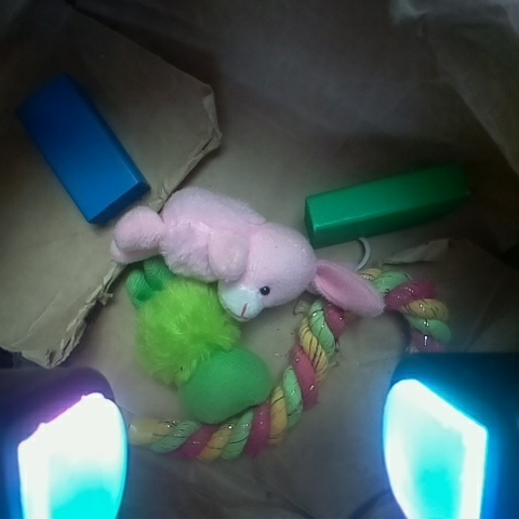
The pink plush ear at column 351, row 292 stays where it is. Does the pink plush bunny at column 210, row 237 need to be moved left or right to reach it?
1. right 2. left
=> 1.
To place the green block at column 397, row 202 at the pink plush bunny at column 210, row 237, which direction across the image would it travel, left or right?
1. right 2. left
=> 2.
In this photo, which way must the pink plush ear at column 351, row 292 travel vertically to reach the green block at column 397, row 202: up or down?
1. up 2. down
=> 1.
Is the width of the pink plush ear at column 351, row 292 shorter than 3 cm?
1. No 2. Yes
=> 2.
